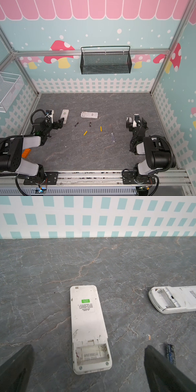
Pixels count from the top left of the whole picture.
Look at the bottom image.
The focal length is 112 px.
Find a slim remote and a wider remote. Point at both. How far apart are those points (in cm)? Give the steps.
Slim remote: pixel (86, 323), depth ~ 18.3 cm
Wider remote: pixel (183, 298), depth ~ 23.6 cm
Offset in the image plane ~ 20.7 cm
Depth offset = 23.6 - 18.3 = 5.3 cm
Straight-line distance = sqrt(offset in the image plane**2 + depth offset**2) = sqrt(20.7**2 + 5.3**2) = 21.4 cm
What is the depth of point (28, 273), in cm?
26.2
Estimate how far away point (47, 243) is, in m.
0.348
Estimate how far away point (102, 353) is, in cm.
16.2
